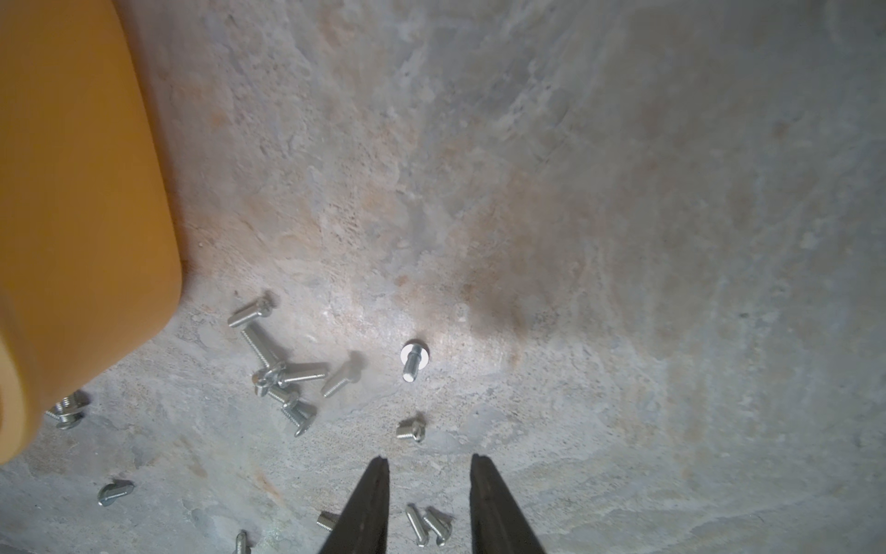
**Distance of the short screw @ (118,489) from the lens? Tell me briefly.**
0.200 m, roughly.

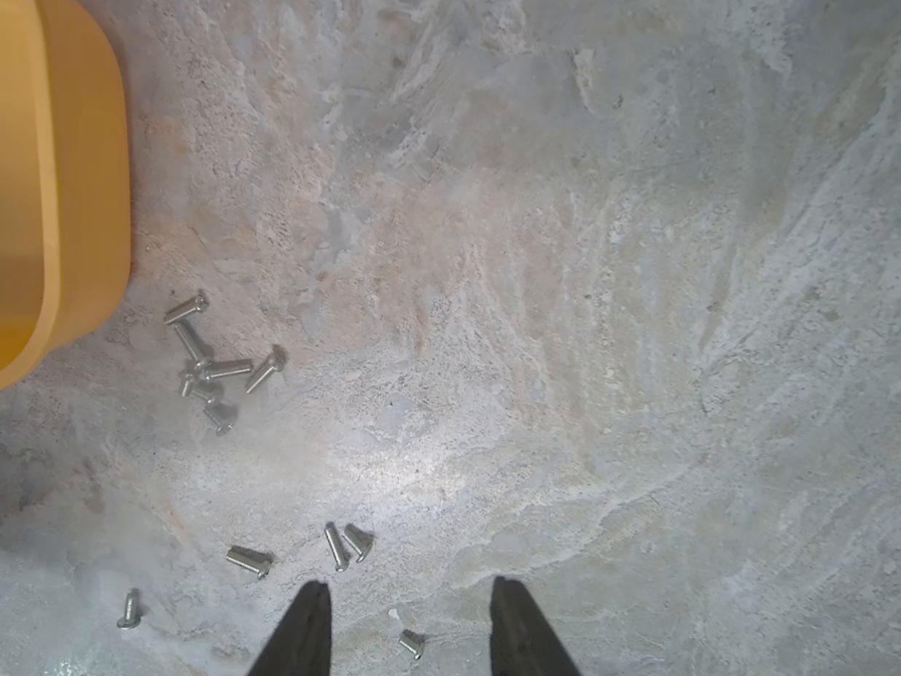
**Distance of the screw @ (127,620) from the lens? Tell me briefly.**
0.275 m, roughly.

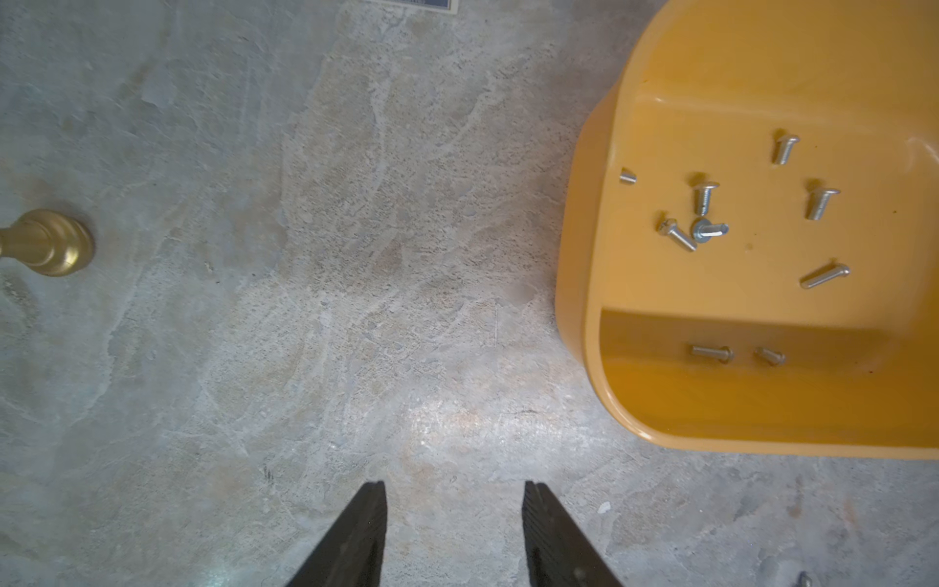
**Distance of the screw @ (670,229) from the lens? Tell me briefly.**
0.181 m, roughly.

